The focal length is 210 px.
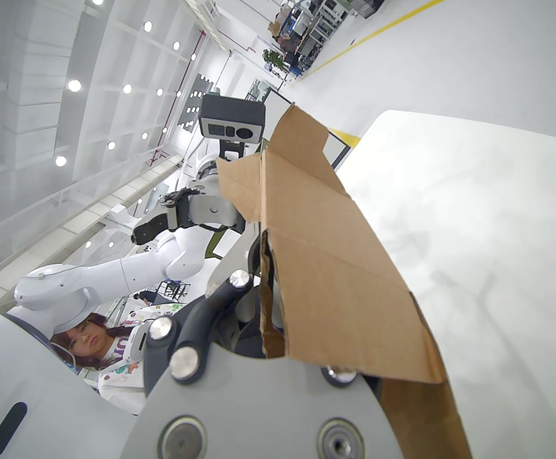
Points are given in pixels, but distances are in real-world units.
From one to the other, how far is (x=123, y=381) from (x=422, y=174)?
1.225 metres

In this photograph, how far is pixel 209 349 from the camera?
2.40 inches

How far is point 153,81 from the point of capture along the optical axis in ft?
16.397

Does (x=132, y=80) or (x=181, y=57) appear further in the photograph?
(x=181, y=57)

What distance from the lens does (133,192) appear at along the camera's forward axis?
537.4cm

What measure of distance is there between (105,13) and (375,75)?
4.562 meters

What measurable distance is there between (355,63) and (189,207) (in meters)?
2.890

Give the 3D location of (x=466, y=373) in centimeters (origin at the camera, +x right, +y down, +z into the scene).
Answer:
(18.6, 15.2, 17.5)

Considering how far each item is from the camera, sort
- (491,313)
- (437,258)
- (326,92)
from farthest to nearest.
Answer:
(326,92), (437,258), (491,313)

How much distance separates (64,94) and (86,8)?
1.443m

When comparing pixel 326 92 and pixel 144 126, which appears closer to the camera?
pixel 326 92

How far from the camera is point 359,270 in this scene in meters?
0.090

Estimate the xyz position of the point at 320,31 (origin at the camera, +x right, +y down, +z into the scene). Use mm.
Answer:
(884, -3545, 3764)

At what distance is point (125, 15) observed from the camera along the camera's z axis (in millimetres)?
3418

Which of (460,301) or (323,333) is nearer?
(323,333)

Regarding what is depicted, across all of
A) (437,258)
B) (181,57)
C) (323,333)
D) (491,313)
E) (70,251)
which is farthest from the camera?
(181,57)

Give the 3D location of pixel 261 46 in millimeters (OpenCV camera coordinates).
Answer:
(-318, -4346, 5115)

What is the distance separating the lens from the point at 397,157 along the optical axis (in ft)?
1.234

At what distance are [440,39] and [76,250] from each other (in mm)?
6304

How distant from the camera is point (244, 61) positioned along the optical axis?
5.547 m

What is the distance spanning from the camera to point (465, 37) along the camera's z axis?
104.8 cm

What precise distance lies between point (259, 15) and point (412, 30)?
4250 mm

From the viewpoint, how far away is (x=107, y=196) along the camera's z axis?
509.9 centimetres
